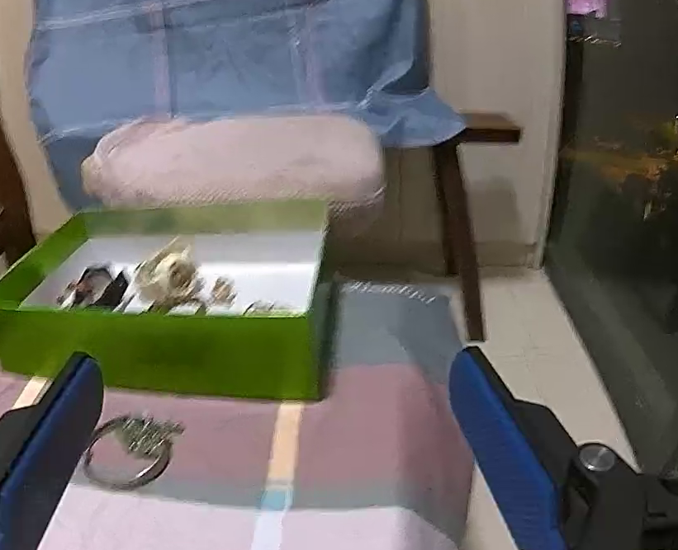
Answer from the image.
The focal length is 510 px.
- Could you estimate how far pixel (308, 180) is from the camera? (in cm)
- 53.2 cm
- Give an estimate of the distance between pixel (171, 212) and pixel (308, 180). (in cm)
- 14.8 cm
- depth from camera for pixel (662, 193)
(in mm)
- 762 mm
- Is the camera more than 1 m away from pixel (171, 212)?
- no
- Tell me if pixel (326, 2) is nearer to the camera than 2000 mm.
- yes
